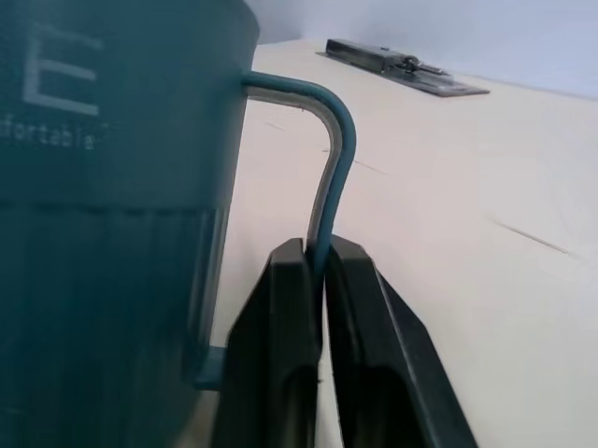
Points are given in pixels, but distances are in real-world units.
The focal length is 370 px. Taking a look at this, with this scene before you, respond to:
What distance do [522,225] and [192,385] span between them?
8.78 inches

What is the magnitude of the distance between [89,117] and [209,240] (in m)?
0.036

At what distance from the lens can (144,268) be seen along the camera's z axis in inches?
2.69

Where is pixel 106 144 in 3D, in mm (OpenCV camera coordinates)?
(-31, -13, 61)

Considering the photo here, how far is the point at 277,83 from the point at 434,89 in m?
0.490

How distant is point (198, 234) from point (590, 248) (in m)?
0.234

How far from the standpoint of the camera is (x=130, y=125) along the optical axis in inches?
2.47

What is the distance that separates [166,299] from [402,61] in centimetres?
59.5

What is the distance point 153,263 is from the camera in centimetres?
7.0

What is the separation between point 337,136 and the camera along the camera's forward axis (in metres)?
0.083

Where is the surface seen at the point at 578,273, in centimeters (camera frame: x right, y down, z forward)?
(15.1, 2.6, 19.3)

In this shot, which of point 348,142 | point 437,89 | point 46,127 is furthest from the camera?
point 437,89

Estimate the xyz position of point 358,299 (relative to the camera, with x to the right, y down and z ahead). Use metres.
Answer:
(0.012, 0.014, 0.067)

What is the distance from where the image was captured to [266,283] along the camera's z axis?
7.6cm

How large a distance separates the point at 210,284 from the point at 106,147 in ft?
0.133

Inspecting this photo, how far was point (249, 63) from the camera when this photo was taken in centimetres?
8.4

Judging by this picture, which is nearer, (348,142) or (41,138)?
(41,138)

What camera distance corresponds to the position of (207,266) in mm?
85

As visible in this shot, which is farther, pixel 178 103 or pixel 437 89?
pixel 437 89

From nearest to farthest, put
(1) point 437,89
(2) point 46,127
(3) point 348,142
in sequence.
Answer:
(2) point 46,127 → (3) point 348,142 → (1) point 437,89

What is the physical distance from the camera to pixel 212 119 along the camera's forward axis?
0.248 ft

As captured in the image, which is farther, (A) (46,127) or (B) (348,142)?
(B) (348,142)

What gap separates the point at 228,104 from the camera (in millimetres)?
79
